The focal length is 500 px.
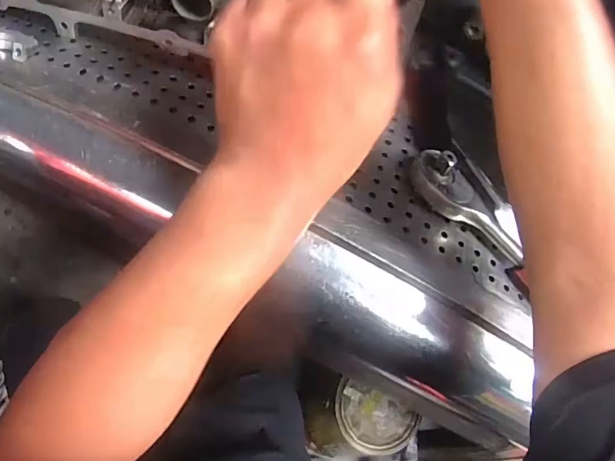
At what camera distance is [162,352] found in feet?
0.768

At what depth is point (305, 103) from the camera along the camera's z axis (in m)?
0.207

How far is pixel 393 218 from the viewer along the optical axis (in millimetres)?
372

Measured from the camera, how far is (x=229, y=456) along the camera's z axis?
1.785ft

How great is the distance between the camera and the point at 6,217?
0.895m

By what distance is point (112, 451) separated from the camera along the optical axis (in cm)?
23.7

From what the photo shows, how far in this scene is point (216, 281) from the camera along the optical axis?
234 millimetres

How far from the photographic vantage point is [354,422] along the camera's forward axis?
2.423 feet
